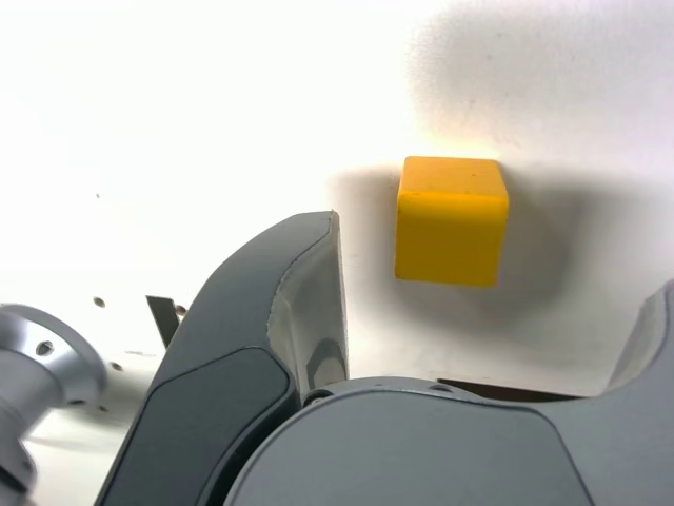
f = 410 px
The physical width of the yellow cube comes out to 4.0 cm.
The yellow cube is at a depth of 15.3 cm.
